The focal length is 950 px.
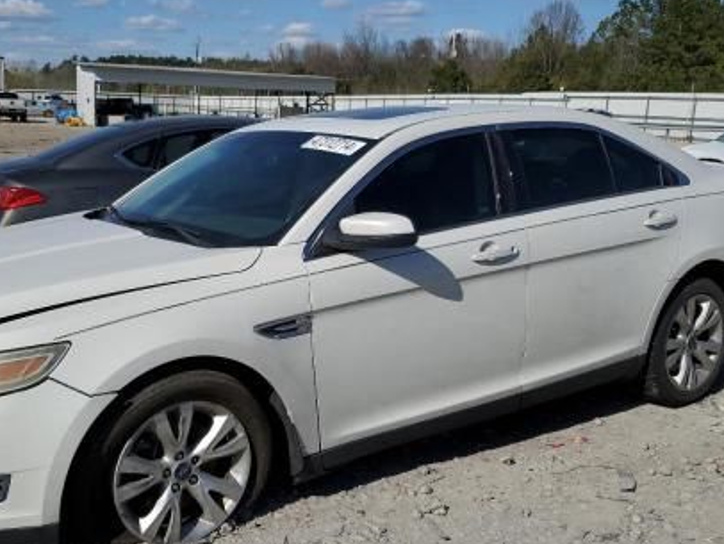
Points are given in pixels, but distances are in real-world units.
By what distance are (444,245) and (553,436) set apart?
1446 millimetres

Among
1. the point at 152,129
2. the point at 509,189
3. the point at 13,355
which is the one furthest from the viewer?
the point at 152,129

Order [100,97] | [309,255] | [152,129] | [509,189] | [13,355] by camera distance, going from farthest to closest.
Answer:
1. [100,97]
2. [152,129]
3. [509,189]
4. [309,255]
5. [13,355]

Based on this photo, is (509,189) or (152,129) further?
(152,129)

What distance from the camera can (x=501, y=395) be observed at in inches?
175

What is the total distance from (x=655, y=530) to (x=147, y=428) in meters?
2.14

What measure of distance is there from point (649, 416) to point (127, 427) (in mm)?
3188

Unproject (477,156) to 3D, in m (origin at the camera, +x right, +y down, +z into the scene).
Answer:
(0.53, -0.54, 4.51)

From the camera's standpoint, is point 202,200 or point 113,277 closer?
point 113,277

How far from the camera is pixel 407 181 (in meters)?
4.22

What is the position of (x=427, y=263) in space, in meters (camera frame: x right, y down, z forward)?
(0.28, -0.04, 4.09)

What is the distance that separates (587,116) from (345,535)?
264cm

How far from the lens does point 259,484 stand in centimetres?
376

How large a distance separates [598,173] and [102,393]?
2899 mm

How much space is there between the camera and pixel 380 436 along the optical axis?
4.01 metres

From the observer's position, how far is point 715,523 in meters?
4.05

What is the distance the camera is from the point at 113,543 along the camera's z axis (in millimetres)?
3465

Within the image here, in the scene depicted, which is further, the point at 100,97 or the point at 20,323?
the point at 100,97

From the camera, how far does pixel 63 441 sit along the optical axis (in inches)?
125

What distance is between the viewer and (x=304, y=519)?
3.90 meters

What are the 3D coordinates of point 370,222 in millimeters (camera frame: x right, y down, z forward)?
(29, -193, 3724)

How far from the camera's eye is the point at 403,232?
3735 mm

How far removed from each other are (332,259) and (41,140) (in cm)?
3752
